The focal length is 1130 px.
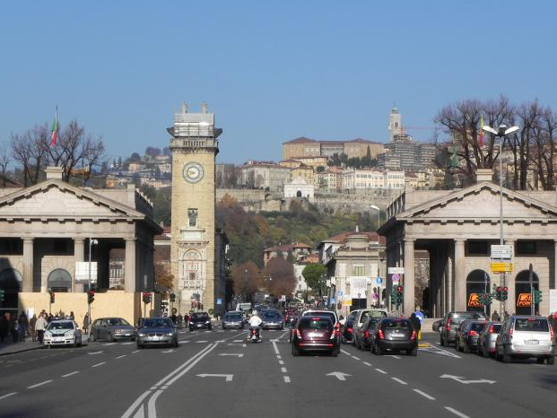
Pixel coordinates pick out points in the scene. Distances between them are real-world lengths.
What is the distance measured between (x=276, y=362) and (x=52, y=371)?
25.9 feet

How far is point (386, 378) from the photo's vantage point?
3084 cm

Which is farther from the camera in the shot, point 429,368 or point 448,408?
point 429,368

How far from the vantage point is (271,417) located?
20109 millimetres

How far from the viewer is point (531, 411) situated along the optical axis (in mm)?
21795

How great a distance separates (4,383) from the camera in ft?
96.3

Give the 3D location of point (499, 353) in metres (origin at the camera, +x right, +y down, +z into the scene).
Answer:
(8.34, 5.47, 42.77)

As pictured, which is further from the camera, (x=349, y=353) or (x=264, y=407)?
(x=349, y=353)

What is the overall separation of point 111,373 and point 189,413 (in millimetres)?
13033

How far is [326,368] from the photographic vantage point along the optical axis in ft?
116

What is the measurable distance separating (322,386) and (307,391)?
1.79 meters

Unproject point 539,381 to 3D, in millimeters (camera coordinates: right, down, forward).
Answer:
(7147, 4728, 31004)

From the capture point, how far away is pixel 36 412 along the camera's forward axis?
21256 millimetres

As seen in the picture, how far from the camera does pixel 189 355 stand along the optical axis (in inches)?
1762

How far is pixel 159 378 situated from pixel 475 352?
22744mm

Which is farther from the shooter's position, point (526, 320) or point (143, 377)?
point (526, 320)

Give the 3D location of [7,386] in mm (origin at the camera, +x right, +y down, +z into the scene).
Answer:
(-6788, 4439, 28252)

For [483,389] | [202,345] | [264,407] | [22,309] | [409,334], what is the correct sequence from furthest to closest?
[22,309], [202,345], [409,334], [483,389], [264,407]

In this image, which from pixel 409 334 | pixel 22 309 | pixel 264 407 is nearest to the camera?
pixel 264 407

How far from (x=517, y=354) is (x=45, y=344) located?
25576 mm

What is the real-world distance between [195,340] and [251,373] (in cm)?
3365

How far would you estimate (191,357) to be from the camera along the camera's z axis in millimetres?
43065

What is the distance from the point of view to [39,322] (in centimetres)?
5992
